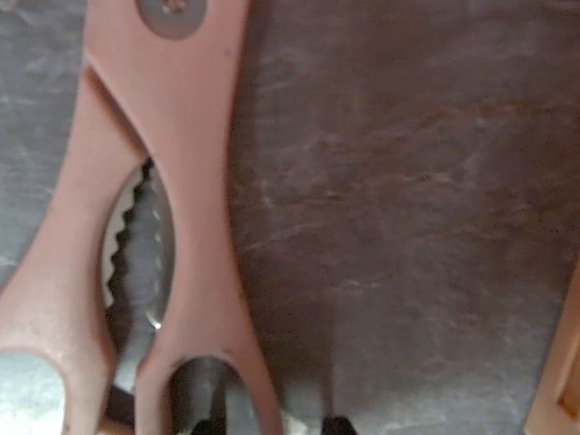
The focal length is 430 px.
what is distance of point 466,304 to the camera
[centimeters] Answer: 10.2
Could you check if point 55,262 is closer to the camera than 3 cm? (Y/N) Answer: N
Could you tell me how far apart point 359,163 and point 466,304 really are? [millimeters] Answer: 41
